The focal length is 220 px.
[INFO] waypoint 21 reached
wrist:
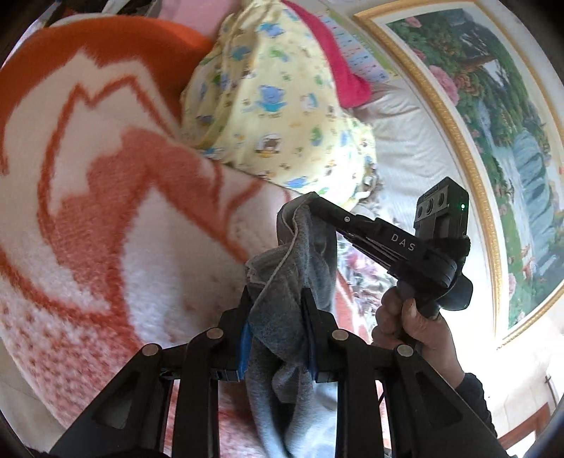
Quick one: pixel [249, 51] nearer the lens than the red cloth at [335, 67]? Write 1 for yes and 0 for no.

1

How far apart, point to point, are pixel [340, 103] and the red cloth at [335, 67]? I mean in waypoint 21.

Around 13.3 centimetres

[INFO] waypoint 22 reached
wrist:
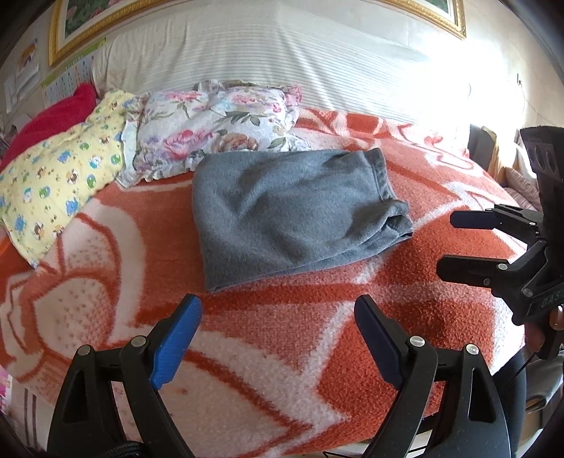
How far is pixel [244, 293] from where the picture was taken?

Around 24.6 centimetres

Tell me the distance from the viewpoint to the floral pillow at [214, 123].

Around 42.5 centimetres

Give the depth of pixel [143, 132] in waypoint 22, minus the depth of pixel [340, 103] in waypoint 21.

-15.4 centimetres

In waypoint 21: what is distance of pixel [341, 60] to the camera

Around 43.2 centimetres

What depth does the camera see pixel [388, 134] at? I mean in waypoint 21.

Around 57.4 centimetres

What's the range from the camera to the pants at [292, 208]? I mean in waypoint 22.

Around 27.4 centimetres

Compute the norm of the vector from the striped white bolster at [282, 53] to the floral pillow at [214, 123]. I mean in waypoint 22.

Around 29.9 centimetres

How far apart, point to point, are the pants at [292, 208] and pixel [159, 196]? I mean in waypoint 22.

Around 26.2 centimetres

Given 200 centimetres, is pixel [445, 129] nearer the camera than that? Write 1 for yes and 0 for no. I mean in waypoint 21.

1

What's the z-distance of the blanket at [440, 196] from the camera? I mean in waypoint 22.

Around 37.3 centimetres

